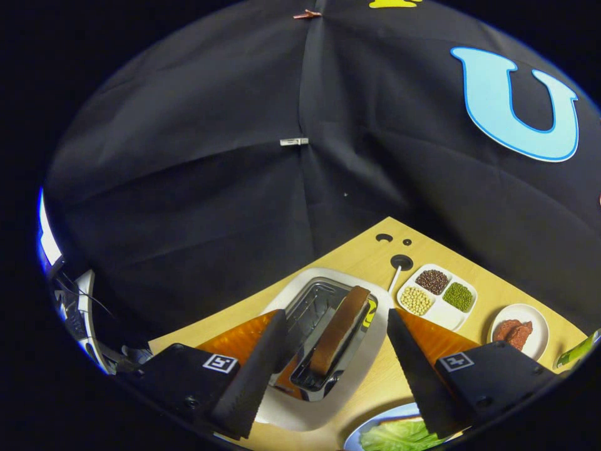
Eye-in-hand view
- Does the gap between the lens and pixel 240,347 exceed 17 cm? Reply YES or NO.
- NO
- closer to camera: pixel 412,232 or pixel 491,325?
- pixel 491,325
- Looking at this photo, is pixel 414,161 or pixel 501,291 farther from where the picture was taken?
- pixel 414,161
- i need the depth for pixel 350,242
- 50.5 cm
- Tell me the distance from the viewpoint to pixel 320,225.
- 84.2 cm
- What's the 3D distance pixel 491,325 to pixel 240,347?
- 42.1 cm
